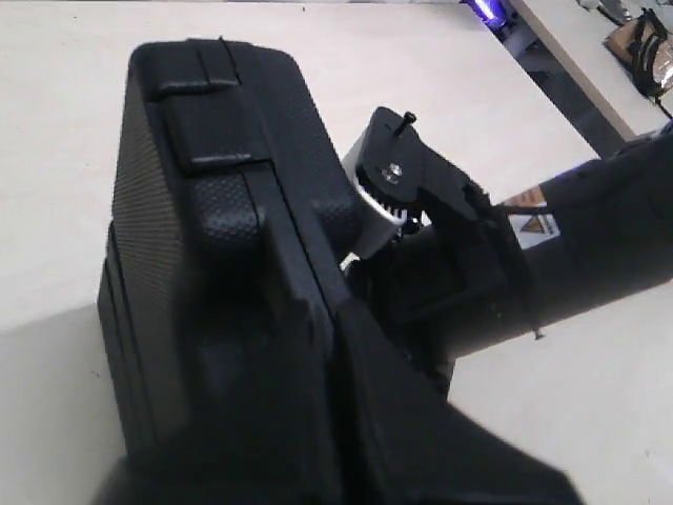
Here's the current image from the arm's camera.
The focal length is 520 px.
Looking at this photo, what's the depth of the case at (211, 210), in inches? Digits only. 5
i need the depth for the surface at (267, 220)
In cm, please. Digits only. 13
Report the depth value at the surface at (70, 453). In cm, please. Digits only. 27
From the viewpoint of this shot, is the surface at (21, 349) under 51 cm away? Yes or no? Yes.
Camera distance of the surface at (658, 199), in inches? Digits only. 8
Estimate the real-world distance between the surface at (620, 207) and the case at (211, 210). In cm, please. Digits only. 17
